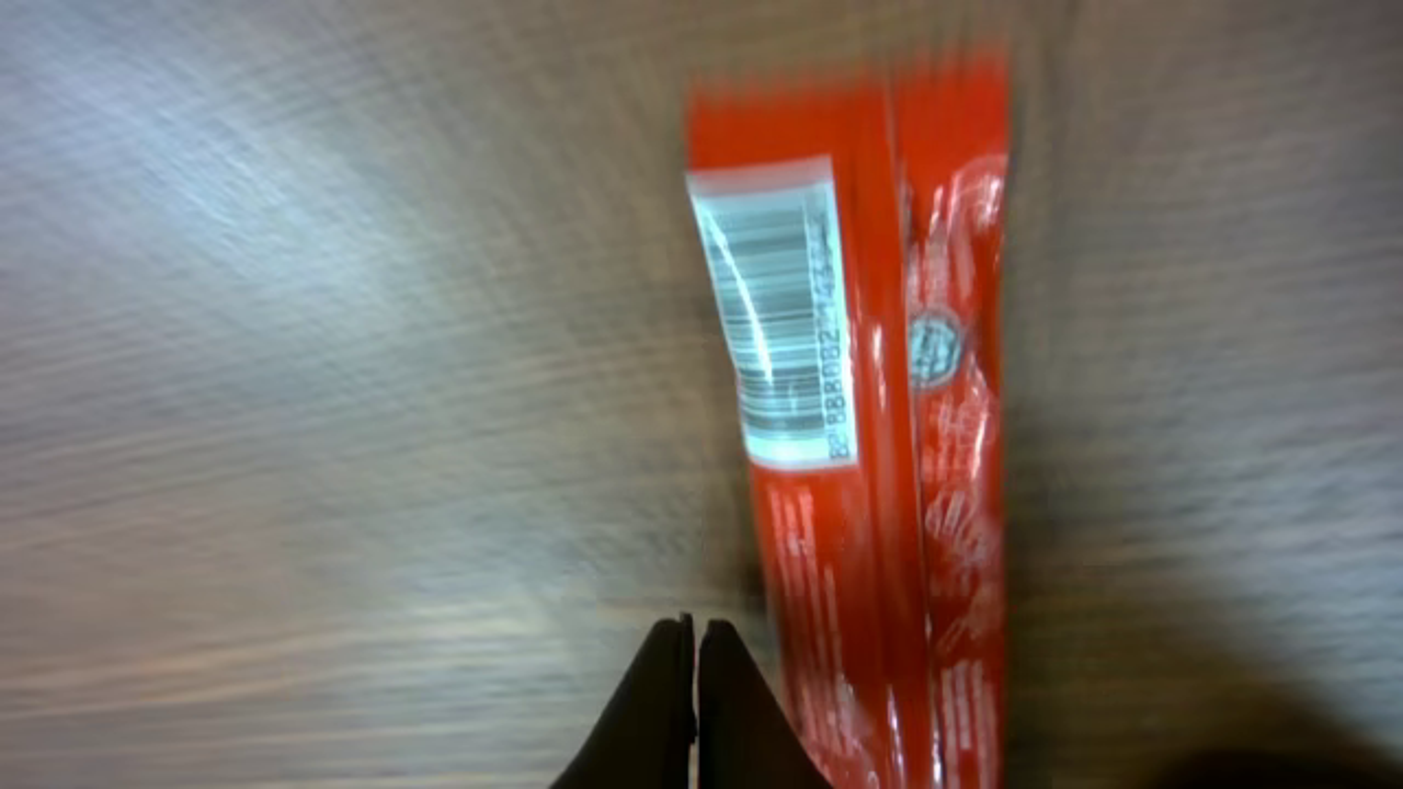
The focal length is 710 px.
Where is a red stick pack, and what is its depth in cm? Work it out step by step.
Location: (801, 176)
Opposite edges: (748, 449), (996, 423)
Size in the image = sqrt((996 - 748)**2 + (449 - 423)**2) = 249 px
Real size ~ 3.0 cm
Distance from the camera = focal length * real size / size in the image = 710 * 3.0 / 249 = 8.6 cm
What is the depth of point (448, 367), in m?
0.10
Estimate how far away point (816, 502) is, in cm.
8.7
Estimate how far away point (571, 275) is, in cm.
9.6
